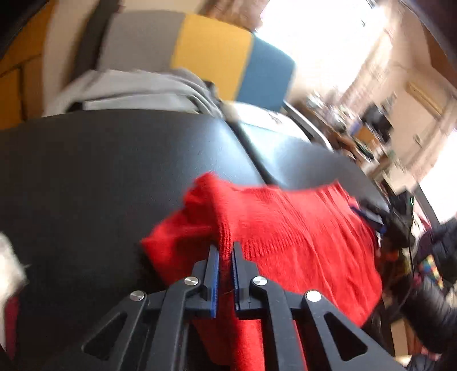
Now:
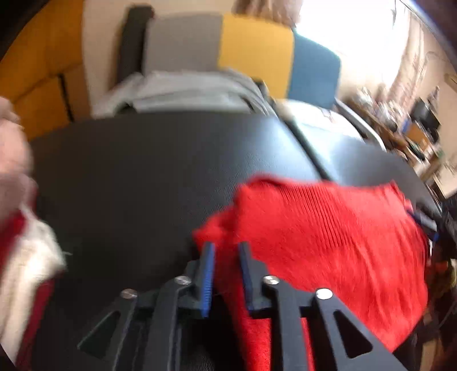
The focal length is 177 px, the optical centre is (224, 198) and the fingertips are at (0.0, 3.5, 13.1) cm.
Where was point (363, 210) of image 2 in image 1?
[308, 209]
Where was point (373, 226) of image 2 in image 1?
[319, 224]
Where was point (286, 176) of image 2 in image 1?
[228, 177]
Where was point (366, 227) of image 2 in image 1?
[313, 225]
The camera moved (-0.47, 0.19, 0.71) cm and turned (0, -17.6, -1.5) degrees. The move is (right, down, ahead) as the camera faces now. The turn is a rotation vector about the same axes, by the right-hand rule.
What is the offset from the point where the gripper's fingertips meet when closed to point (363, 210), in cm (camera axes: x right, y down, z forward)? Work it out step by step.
Match in image 1: (308, 209)
Lens distortion: too large to triangulate
Depth by eye ≈ 17.7 cm
Right of the camera ≈ 18.0 cm
Down from the camera ≈ 1.5 cm
Offset = (right, down, depth) - fingertips = (18.0, 1.5, 17.7) - (0.0, 3.5, 13.1) = (18.0, -2.0, 4.6) cm
If I closed now, would that point be between the fingertips? no
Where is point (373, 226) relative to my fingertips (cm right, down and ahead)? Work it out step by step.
Match in image 1: (319, 224)
Lens distortion: too large to triangulate
Depth by eye ≈ 15.8 cm
Right of the camera ≈ 18.3 cm
Down from the camera ≈ 3.4 cm
Offset = (right, down, depth) - fingertips = (18.3, 3.4, 15.8) - (0.0, 3.5, 13.1) = (18.3, -0.1, 2.7) cm
If I closed now, would that point be between the fingertips? no
